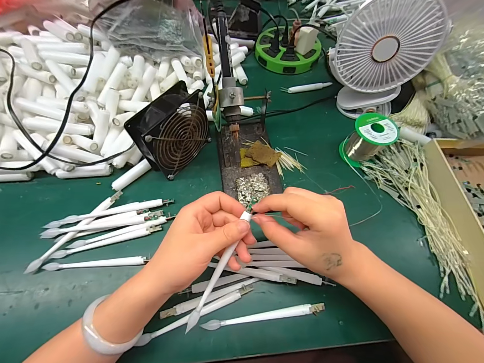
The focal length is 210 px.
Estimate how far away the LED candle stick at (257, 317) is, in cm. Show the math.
Opposite edges: (200, 326), (324, 306)
Physical size: about 16.6 cm
Size in pixels = sqrt((324 - 200)^2 + (326 - 306)^2) = 126 px
Distance = focal length * physical size / size in pixels = 210 * 16.6 / 126 = 27.7 cm
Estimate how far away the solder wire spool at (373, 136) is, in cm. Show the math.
Opposite edges: (340, 155), (392, 120)
Physical size: about 11.1 cm
Size in pixels = sqrt((392 - 340)^2 + (155 - 120)^2) = 63 px
Distance = focal length * physical size / size in pixels = 210 * 11.1 / 63 = 37.0 cm
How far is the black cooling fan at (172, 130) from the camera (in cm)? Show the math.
Opposite edges: (134, 143), (202, 91)
Physical size: about 14.4 cm
Size in pixels = sqrt((202 - 134)^2 + (143 - 91)^2) = 86 px
Distance = focal length * physical size / size in pixels = 210 * 14.4 / 86 = 35.2 cm
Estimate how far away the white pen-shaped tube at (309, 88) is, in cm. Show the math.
Opposite edges: (280, 90), (332, 84)
Physical size: about 12.1 cm
Size in pixels = sqrt((332 - 280)^2 + (90 - 84)^2) = 52 px
Distance = focal length * physical size / size in pixels = 210 * 12.1 / 52 = 48.9 cm
